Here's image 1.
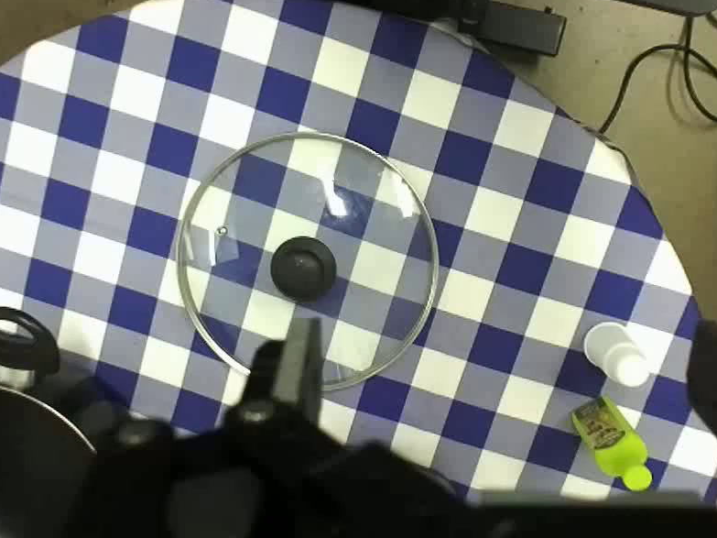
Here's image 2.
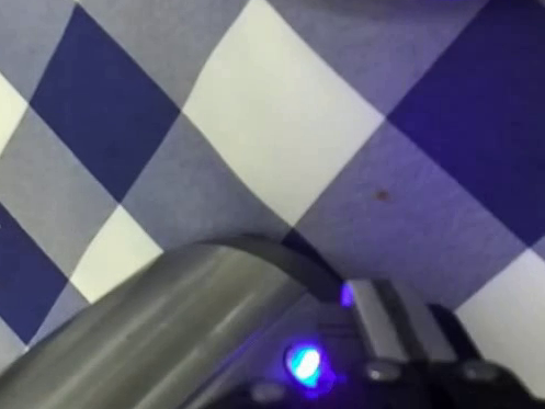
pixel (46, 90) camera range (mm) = 253
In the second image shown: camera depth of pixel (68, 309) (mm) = 282
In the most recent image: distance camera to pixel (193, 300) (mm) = 195
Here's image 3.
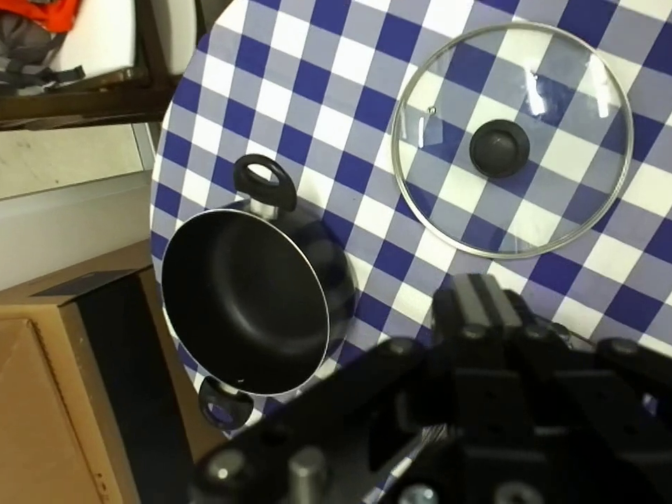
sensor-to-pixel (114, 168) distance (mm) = 1940
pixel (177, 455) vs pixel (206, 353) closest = pixel (206, 353)
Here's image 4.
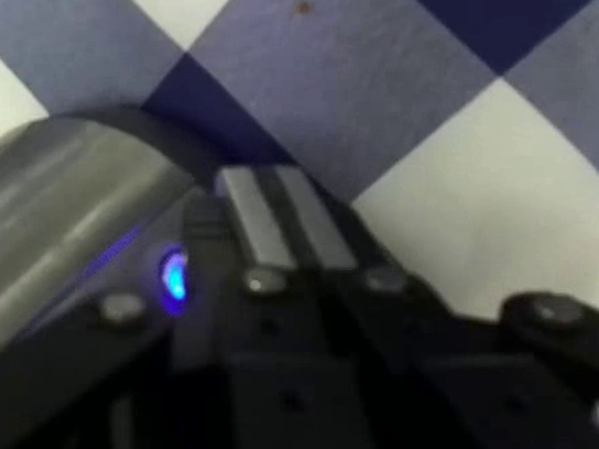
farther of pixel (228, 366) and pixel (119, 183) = pixel (119, 183)
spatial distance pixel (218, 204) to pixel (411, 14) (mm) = 52
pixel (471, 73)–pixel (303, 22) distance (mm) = 32
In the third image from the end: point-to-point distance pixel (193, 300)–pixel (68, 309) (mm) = 103
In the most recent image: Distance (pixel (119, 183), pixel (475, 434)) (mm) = 100
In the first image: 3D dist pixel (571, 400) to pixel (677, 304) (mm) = 134
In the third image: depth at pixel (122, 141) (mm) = 1885
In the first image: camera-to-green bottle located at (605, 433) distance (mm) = 588
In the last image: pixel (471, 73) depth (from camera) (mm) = 187
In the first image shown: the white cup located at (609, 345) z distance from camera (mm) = 602
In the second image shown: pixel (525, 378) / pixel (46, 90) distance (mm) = 164
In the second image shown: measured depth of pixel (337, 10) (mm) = 196
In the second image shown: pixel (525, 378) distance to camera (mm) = 203
